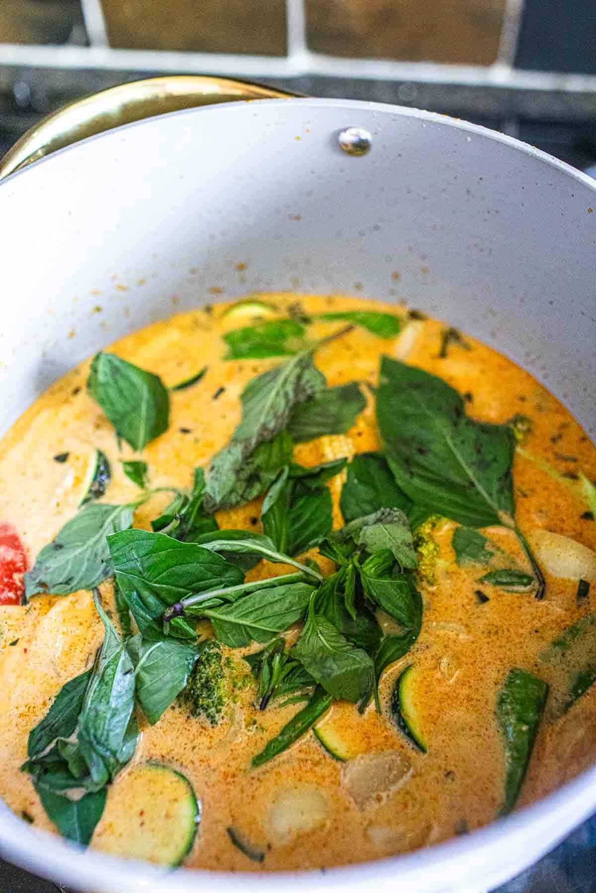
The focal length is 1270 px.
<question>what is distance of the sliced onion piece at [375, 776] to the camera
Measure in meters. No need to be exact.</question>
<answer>0.43</answer>
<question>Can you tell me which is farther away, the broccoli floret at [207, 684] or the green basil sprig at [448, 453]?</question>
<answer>green basil sprig</answer>
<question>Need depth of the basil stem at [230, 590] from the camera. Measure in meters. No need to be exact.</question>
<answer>0.44</answer>
